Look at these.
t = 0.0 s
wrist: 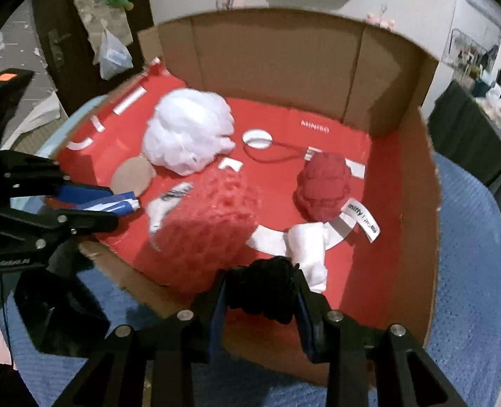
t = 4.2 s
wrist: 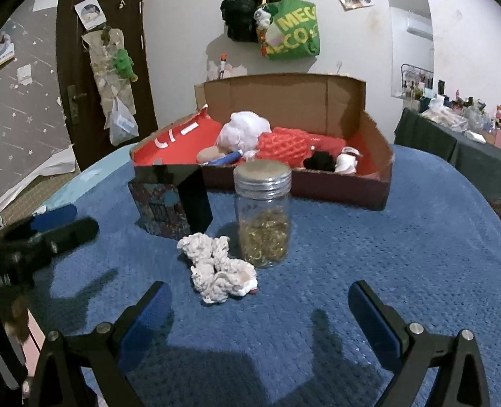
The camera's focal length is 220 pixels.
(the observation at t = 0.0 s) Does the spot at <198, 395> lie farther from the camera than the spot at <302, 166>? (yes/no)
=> No
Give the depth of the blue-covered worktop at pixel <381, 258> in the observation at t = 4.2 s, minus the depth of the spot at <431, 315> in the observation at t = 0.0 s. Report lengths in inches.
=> 4.0 inches
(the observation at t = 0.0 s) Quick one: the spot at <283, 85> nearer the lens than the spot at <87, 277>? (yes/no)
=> No
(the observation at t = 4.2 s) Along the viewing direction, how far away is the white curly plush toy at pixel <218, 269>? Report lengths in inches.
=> 6.3 inches
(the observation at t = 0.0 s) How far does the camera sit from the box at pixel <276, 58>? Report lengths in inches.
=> 8.4 inches
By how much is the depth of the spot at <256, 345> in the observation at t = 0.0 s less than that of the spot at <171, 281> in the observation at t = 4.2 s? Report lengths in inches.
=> 2.5 inches
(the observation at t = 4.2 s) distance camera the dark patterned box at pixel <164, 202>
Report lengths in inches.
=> 7.2 inches
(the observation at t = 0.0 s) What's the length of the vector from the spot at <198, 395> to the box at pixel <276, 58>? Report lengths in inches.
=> 13.0 inches
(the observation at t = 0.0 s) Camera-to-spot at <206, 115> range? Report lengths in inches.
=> 6.7 inches
